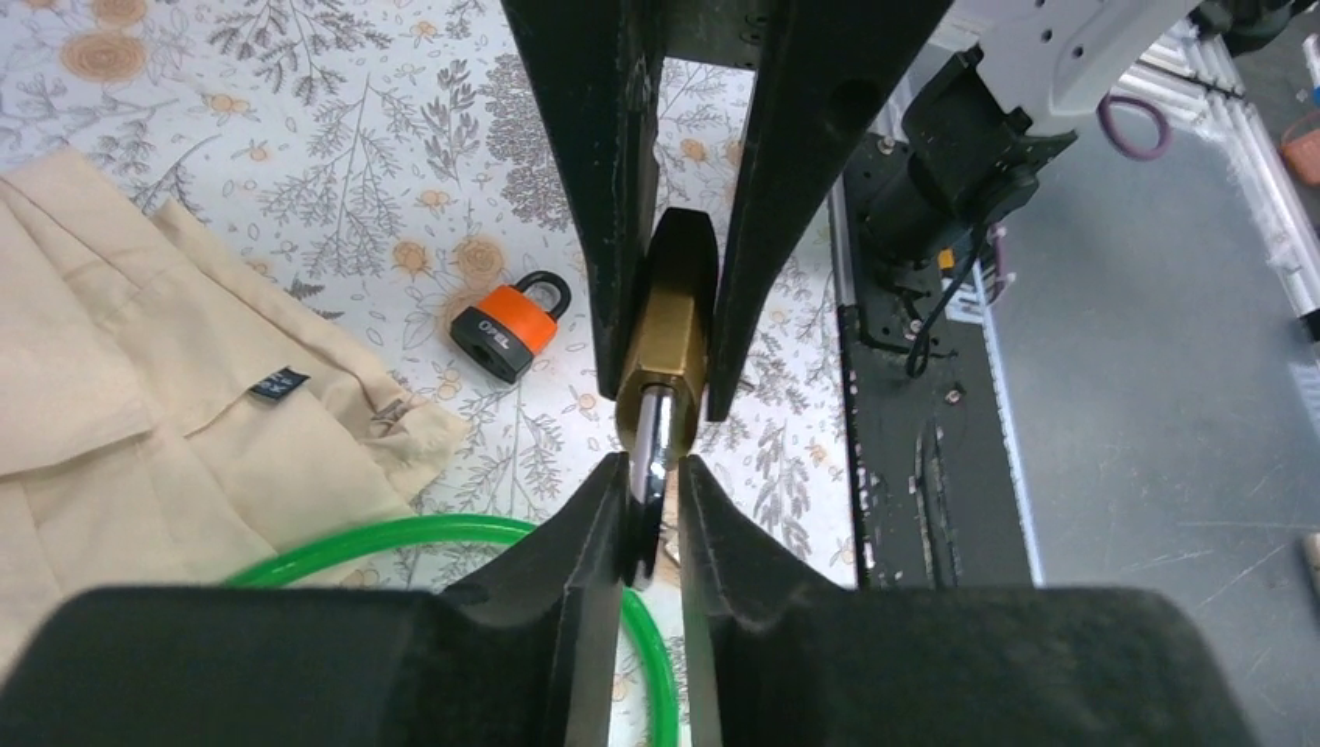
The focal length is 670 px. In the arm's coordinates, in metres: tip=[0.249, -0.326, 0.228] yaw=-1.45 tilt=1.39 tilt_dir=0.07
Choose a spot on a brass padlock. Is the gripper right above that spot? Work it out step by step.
Brass padlock: pixel (670, 319)
Going straight down, the gripper lands at: (653, 464)
Gap right in the picture: about -0.006 m, after correcting for the viewing angle (in raw pixels, the point is right of the landing spot)
Gap up in the picture: about 0.016 m
Picture right, in the arm's axes = (cos(yaw), sin(yaw)) = (cos(-1.45), sin(-1.45)) = (0.121, -0.993)
Picture up, in the arm's axes = (-sin(yaw), cos(yaw)) = (0.993, 0.121)
Move = gap right * picture right + gap up * picture up = -0.006 * (0.121, -0.993) + 0.016 * (0.993, 0.121) = (0.015, 0.008) m
Goal = tip + move = (0.249, -0.326) + (0.015, 0.008) = (0.264, -0.318) m
Distance to move = sqrt(0.015^2 + 0.008^2) = 0.017 m
Lined up (within 0.02 m)? 0.017 < 0.02, so yes
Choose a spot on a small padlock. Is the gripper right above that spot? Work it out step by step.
Small padlock: pixel (508, 332)
Going straight down, the gripper lands at: (653, 464)
Gap right in the picture: about -0.033 m
Gap up in the picture: about 0.142 m
Picture right, in the arm's axes = (cos(yaw), sin(yaw)) = (cos(-1.45), sin(-1.45)) = (0.121, -0.993)
Picture up, in the arm's axes = (-sin(yaw), cos(yaw)) = (0.993, 0.121)
Move = gap right * picture right + gap up * picture up = -0.033 * (0.121, -0.993) + 0.142 * (0.993, 0.121) = (0.137, 0.050) m
Goal = tip + move = (0.249, -0.326) + (0.137, 0.050) = (0.386, -0.276) m
Distance to move = sqrt(0.137^2 + 0.050^2) = 0.146 m
Lined up (within 0.02 m)? 0.146 >= 0.02, so no
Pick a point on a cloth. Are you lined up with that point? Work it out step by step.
Cloth: pixel (140, 389)
Going straight down, the gripper lands at: (653, 464)
Gap right in the picture: about -0.177 m
Gap up in the picture: about 0.074 m
Picture right, in the arm's axes = (cos(yaw), sin(yaw)) = (cos(-1.45), sin(-1.45)) = (0.121, -0.993)
Picture up, in the arm's axes = (-sin(yaw), cos(yaw)) = (0.993, 0.121)
Move = gap right * picture right + gap up * picture up = -0.177 * (0.121, -0.993) + 0.074 * (0.993, 0.121) = (0.052, 0.185) m
Goal = tip + move = (0.249, -0.326) + (0.052, 0.185) = (0.301, -0.141) m
Distance to move = sqrt(0.052^2 + 0.185^2) = 0.192 m
Lined up (within 0.02 m)? 0.192 >= 0.02, so no
